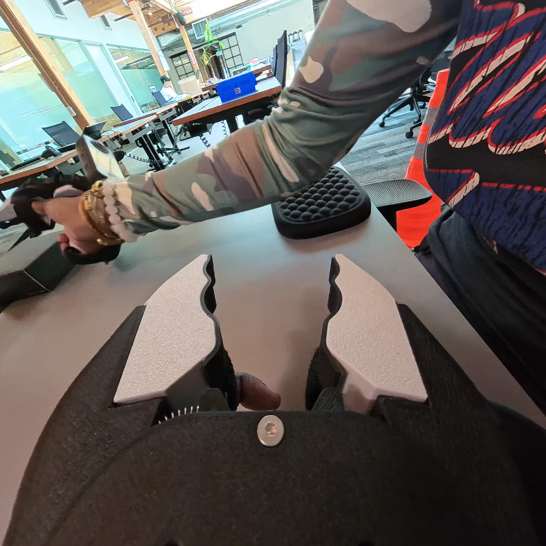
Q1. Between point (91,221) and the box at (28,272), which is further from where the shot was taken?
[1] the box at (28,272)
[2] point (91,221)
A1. 1

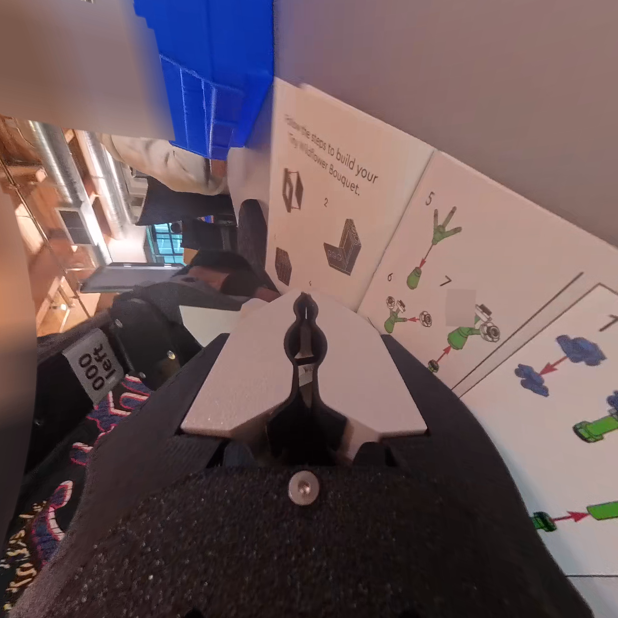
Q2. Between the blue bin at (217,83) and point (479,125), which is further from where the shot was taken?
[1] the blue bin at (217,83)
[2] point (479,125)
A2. 1

